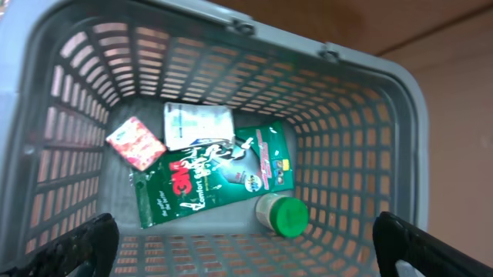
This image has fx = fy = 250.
Q1. If the round green lid at (x=288, y=218) were moved to the other side of the long green packet at (x=201, y=178), which way would it travel in the picture, left or right?
A1. left

Q2. If a strip of tape covers one side edge of the picture far enough to hide the long green packet at (x=201, y=178) but not the round green lid at (x=288, y=218), which edge is it on: left or right?
A2. left

Q3. Is there more horizontal room between the basket at (x=103, y=58) and the right edge of the photo than between it and the left edge?
A3. yes

